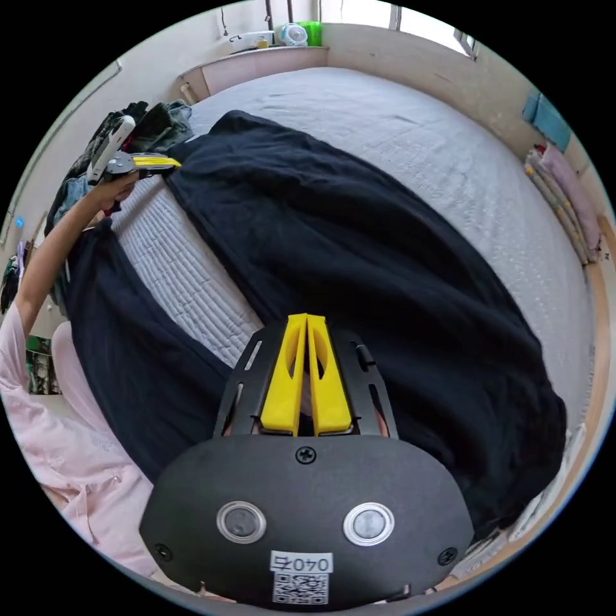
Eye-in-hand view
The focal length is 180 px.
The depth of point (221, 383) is 15 cm.
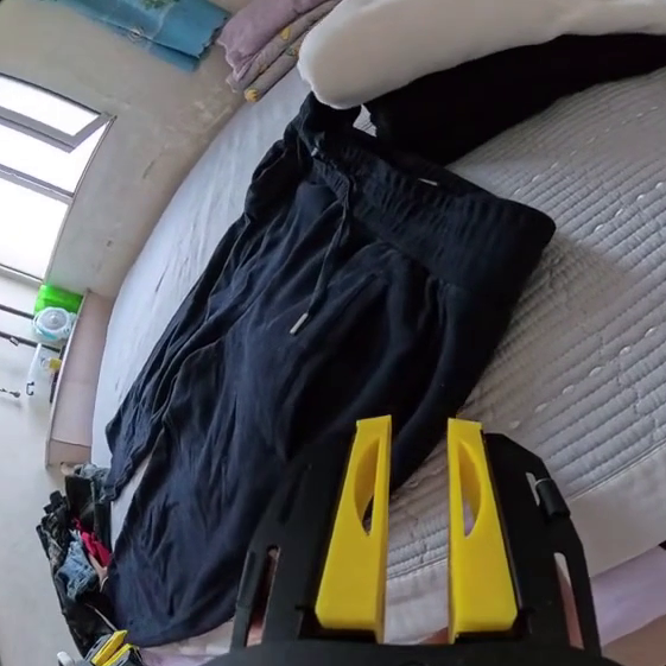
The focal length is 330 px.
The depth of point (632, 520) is 10 cm.
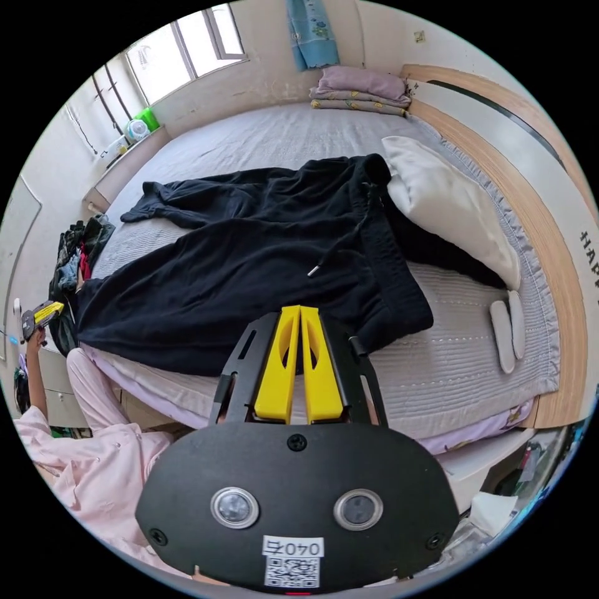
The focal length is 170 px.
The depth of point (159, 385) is 28 cm.
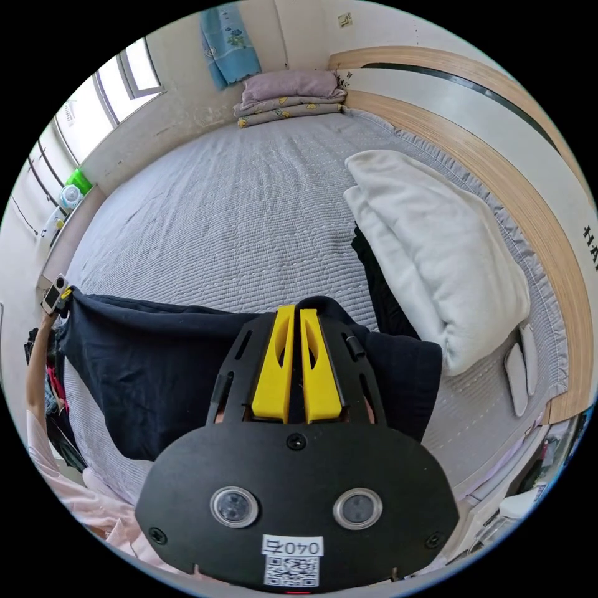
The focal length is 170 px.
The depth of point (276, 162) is 46 cm.
